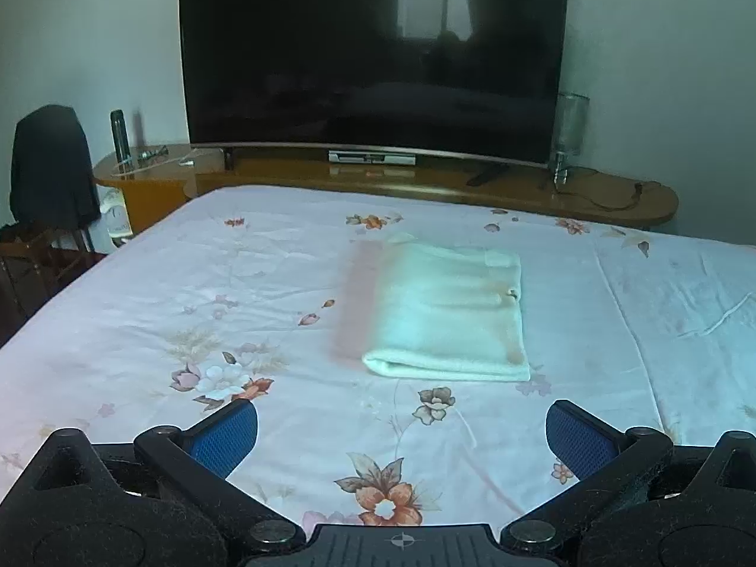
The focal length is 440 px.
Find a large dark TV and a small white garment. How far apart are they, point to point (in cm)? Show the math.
Large dark TV: pixel (391, 40), depth ≈ 108.1 cm
Small white garment: pixel (447, 313), depth ≈ 55.5 cm
Offset in the image plane ≈ 73.5 cm
Depth offset = 108.1 - 55.5 = 52.6 cm
Total distance = √(offset in the image plane² + depth offset²) = √(73.5² + 52.6²) = 90.4 cm
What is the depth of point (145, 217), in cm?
131.9
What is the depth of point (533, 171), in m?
1.35
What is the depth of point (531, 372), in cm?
47.2
